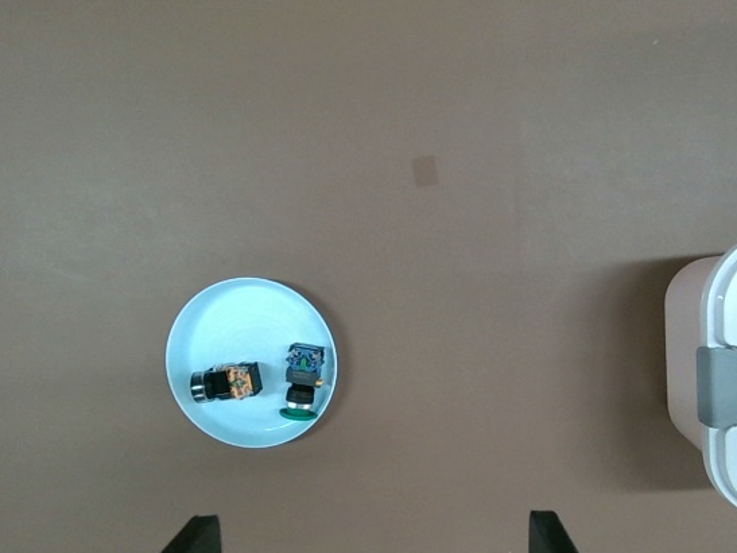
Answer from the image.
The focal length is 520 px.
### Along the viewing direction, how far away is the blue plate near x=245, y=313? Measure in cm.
It's roughly 56.5 cm from the lens.

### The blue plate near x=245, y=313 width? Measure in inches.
Maybe 7.3 in.

